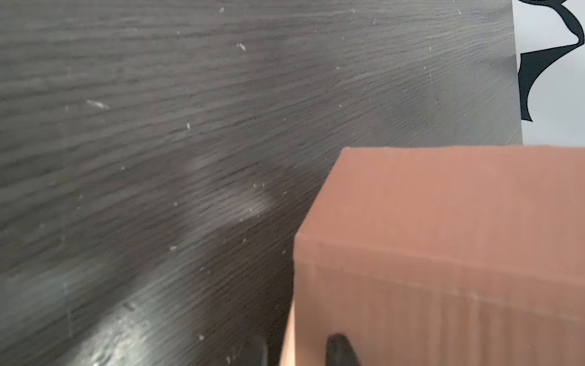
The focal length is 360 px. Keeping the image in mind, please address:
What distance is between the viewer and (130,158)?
112mm

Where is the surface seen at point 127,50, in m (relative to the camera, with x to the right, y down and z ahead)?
(-0.051, -0.039, 0.110)

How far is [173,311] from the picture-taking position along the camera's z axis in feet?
0.41

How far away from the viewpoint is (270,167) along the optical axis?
0.518 ft

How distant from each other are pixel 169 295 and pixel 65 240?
0.04 m

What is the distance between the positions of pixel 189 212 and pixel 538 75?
0.69 metres

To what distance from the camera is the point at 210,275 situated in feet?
0.45

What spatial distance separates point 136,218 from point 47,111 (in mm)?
38

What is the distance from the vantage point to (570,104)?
59.1 cm

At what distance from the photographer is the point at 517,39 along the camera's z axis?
0.61 m

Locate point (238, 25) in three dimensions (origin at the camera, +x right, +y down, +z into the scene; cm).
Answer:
(-2.1, -6.0, 14.2)

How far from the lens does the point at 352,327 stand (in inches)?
3.65

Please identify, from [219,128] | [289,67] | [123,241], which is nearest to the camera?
[123,241]

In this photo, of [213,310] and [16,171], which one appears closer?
[16,171]

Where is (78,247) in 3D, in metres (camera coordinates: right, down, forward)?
(-0.060, 0.016, 0.103)

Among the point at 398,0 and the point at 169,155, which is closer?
the point at 169,155

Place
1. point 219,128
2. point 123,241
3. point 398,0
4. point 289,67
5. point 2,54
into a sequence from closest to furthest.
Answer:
point 2,54 < point 123,241 < point 219,128 < point 289,67 < point 398,0

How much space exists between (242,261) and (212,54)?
77mm

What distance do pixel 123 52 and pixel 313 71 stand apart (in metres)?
0.10

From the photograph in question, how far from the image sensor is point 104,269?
10.8 cm

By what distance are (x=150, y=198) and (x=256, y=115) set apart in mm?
55

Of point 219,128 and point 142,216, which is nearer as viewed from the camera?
point 142,216

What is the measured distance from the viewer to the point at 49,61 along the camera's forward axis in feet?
0.31
